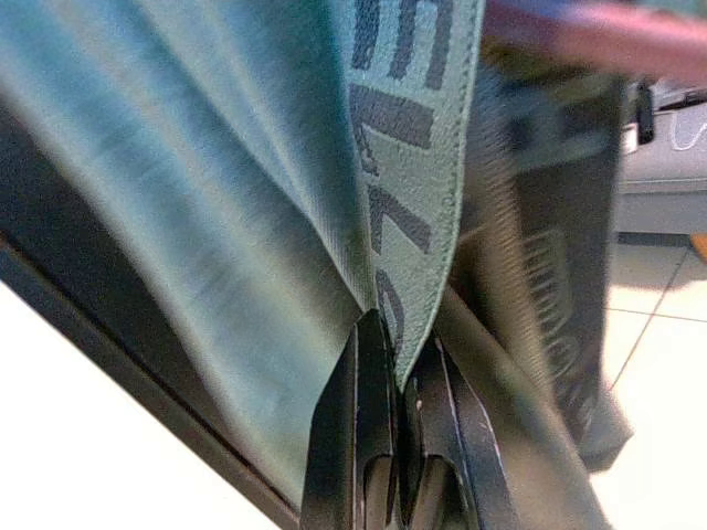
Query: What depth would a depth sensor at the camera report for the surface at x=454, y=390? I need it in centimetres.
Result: about 7.4 centimeters
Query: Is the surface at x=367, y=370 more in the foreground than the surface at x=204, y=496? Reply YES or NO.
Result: YES
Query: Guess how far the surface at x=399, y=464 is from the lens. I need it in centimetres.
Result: about 7.3 centimeters
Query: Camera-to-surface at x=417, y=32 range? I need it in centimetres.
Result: about 6.5 centimeters
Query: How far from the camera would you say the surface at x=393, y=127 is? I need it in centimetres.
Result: about 7.1 centimeters
